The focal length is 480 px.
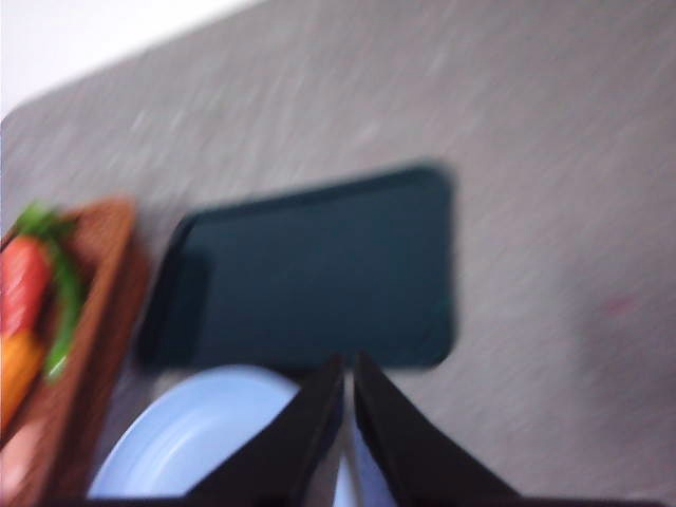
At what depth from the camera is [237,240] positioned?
408 mm

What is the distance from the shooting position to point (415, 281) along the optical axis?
315mm

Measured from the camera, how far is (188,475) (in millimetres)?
310

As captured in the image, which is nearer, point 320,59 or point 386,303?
point 386,303

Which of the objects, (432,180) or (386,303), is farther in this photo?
(432,180)

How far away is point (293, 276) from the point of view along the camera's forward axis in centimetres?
35.9

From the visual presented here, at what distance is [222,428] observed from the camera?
0.316 m

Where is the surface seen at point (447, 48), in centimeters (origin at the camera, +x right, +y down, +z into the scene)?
(9.0, -18.4, 43.3)

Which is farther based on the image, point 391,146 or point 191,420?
point 391,146

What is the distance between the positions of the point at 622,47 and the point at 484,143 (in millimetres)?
119

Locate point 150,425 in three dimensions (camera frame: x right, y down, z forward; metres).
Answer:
(-0.132, 0.117, 0.323)

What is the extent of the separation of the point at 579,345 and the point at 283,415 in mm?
216

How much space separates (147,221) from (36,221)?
0.318 feet

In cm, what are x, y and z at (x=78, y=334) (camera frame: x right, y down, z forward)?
(-19.4, 5.9, 34.7)

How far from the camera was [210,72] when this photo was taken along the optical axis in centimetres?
61.8

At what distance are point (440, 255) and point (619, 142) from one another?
0.441 ft

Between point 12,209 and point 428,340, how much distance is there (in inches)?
25.78

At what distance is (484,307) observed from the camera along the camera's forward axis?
290 millimetres

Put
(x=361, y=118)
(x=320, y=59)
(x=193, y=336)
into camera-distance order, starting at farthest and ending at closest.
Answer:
(x=320, y=59)
(x=361, y=118)
(x=193, y=336)

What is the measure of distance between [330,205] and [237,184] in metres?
0.126

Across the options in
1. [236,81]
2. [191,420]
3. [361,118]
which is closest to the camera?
[191,420]

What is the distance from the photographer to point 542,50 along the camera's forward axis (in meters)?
0.380

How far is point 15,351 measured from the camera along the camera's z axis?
0.415 meters
